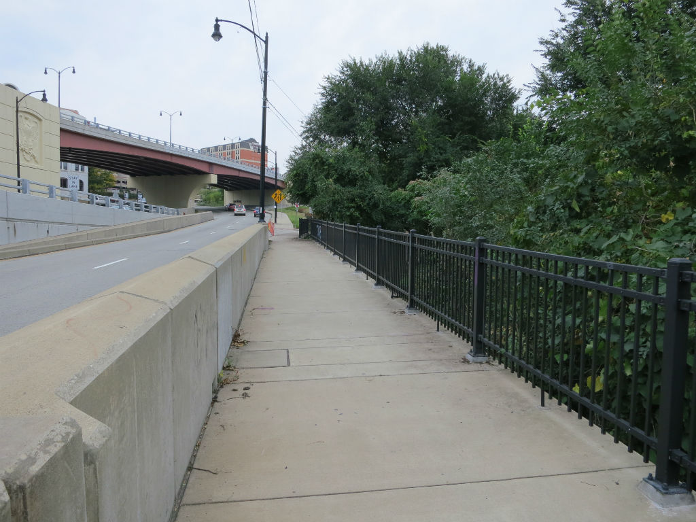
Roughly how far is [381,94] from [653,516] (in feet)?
119

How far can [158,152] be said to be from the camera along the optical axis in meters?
59.5

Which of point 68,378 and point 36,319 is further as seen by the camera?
point 36,319

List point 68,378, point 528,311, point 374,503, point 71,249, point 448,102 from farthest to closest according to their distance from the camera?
point 448,102 > point 71,249 > point 528,311 > point 374,503 > point 68,378

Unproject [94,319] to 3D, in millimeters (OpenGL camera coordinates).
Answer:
(-1075, -250, -2211)

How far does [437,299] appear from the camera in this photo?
7027 mm

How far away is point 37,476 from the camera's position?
1103mm

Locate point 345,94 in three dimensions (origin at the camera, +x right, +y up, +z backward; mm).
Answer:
(-166, 11663, -36406)

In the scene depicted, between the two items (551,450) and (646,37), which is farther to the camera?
(646,37)

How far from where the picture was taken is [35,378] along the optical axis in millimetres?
1516

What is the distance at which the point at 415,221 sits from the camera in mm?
29453

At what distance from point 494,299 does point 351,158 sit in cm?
2640

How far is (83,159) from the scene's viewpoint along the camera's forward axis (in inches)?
2445

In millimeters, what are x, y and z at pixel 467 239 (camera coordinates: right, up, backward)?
(2734, 491, -11938)

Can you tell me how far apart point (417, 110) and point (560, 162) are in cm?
3292

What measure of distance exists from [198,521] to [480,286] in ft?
12.1

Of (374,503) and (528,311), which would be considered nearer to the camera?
(374,503)

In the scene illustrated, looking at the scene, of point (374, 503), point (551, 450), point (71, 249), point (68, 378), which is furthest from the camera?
point (71, 249)

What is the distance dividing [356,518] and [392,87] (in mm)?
37315

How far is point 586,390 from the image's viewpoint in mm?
3773

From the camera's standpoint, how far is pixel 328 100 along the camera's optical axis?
37.3 m

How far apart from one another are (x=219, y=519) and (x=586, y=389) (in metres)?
2.65

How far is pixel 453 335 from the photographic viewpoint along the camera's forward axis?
6.69 metres
